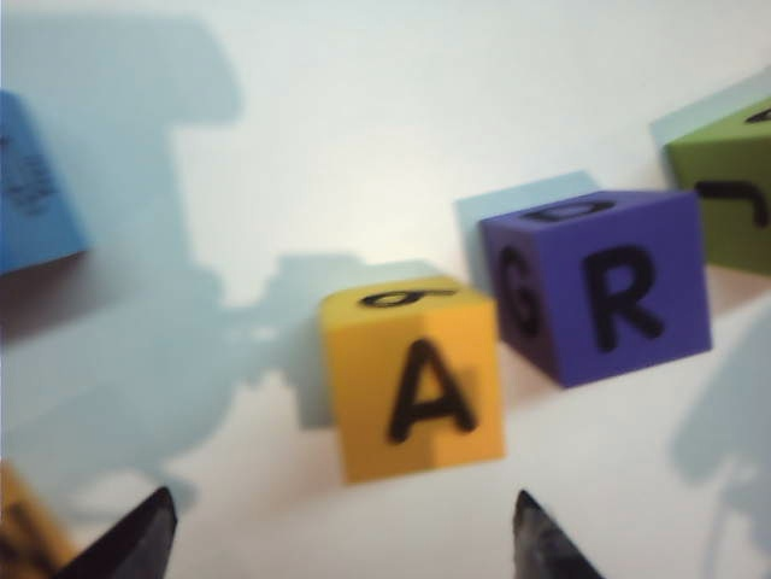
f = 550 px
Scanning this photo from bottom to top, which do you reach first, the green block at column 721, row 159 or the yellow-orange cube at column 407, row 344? the yellow-orange cube
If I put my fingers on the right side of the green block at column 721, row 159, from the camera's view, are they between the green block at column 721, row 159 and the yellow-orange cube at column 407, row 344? no
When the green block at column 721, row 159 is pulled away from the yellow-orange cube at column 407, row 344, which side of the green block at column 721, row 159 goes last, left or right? left
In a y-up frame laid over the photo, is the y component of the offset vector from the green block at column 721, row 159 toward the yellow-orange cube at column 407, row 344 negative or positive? negative
